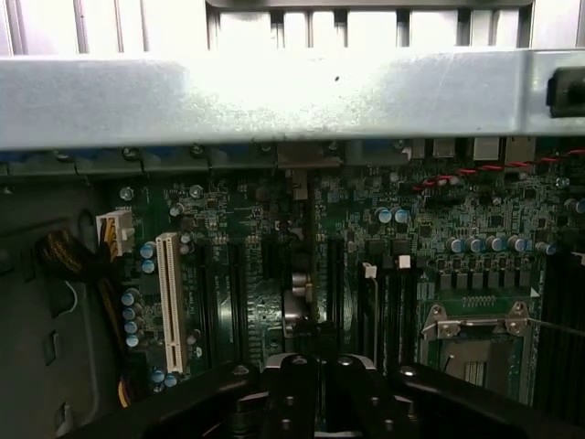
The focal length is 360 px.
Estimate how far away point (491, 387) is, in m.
0.25
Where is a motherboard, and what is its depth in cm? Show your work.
Location: (393, 251)
Edge pixels: (120, 270), (544, 270)
Span in pixels = 544 − 120 = 424 px
Real span ≈ 27.5 cm
Distance from the camera = focal length × real span ÷ span in pixels = 360 × 27.5 ÷ 424 = 23.3 cm
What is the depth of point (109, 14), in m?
0.22
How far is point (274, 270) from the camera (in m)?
0.22
